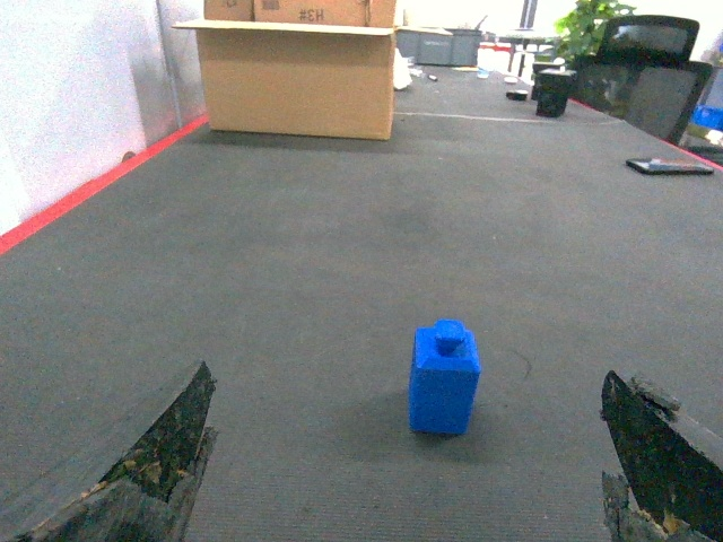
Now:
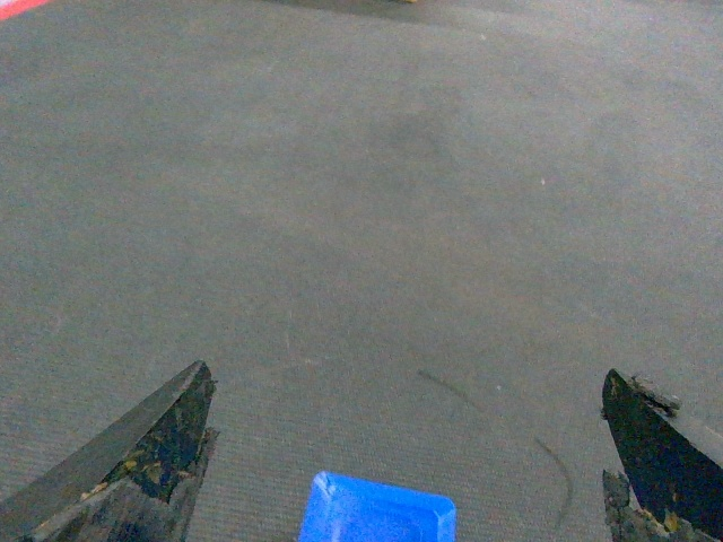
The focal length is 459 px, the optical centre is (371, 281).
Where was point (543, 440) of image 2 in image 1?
[513, 348]
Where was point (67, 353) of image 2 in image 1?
[258, 335]
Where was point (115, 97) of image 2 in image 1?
[216, 216]
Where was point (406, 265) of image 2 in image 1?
[423, 284]
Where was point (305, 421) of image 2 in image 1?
[390, 350]
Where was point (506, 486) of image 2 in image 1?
[497, 365]
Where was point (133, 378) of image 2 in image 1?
[297, 342]
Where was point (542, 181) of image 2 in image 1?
[494, 237]
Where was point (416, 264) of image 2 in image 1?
[428, 283]
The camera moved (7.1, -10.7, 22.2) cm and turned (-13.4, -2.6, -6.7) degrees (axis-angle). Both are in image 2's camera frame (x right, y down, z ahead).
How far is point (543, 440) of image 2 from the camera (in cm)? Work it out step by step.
In image 1: (513, 348)
Lens distortion: small
Corrected for the turn = (513, 348) rotated by (13.4, 2.6, 6.7) degrees = (532, 258)
Parallax in y = 258 − 440 = -182 px
Pixels from centre = 258 − 281 = -23 px
Depth = (focal length × move down − pixels from centre × move ahead) ÷ parallax = (459 × (-10.7) − (-23) × 22.2) ÷ (-182) = (-4911.3 − (-510.6)) ÷ (-182) = -4400.7 ÷ (-182) = 24.2 cm
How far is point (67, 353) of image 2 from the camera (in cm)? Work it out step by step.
In image 1: (258, 335)
Lens distortion: small
Corrected for the turn = (258, 335) rotated by (13.4, 2.6, 6.7) degrees = (280, 215)
Parallax in x = 280 − 67 = 213 px
Pixels from centre = 280 − 371 = -91 px
Depth = (focal length × move right − pixels from centre × move ahead) ÷ parallax = (459 × 7.1 − (-91) × 22.2) ÷ 213 = (3258.9 − (-2020.2)) ÷ 213 = 5279.1 ÷ 213 = 24.8 cm
